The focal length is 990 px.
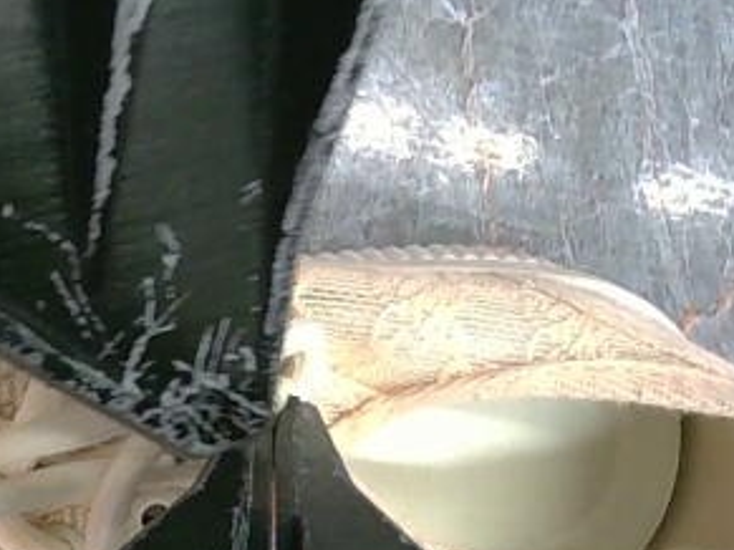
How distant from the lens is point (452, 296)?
0.521ft

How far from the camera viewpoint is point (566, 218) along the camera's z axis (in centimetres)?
24.4

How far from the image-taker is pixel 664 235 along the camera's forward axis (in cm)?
25.5

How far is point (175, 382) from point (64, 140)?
33 millimetres

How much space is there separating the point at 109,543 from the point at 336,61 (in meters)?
0.08

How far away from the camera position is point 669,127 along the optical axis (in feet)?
0.83

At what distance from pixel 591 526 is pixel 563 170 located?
0.287ft

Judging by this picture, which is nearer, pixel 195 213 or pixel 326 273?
pixel 195 213

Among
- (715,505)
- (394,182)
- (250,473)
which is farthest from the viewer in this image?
(394,182)

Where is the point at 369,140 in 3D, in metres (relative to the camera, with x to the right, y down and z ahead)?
(0.000, -0.030, 0.223)

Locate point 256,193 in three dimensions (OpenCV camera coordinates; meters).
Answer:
(-0.011, -0.008, 0.095)

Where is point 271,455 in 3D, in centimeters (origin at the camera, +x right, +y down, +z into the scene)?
(-1.2, 2.3, 12.4)

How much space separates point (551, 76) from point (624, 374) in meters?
0.11

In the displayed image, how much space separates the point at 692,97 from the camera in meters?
0.26

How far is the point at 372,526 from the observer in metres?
0.10

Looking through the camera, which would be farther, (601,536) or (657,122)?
(657,122)

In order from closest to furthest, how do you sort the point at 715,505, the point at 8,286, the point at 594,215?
the point at 8,286 → the point at 715,505 → the point at 594,215

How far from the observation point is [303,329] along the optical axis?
0.15m

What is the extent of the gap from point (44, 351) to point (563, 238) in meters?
0.17

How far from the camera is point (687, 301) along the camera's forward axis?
0.26 metres

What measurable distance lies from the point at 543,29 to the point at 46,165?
0.18 meters

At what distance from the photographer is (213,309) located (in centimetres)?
10.1

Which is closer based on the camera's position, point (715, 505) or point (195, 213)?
point (195, 213)
